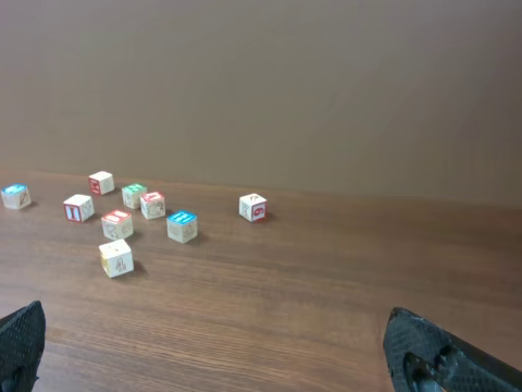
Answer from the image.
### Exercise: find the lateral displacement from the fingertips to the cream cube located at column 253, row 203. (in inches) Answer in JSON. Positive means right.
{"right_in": 2.1}

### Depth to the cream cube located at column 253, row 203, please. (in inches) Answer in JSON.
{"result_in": 20.4}

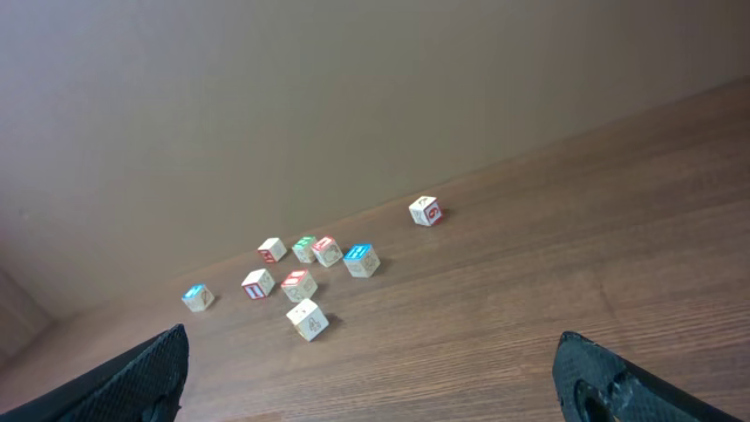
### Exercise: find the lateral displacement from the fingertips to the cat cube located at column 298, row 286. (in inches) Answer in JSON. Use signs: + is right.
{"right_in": -3.8}

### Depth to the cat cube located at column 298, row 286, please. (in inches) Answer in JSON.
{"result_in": 19.1}

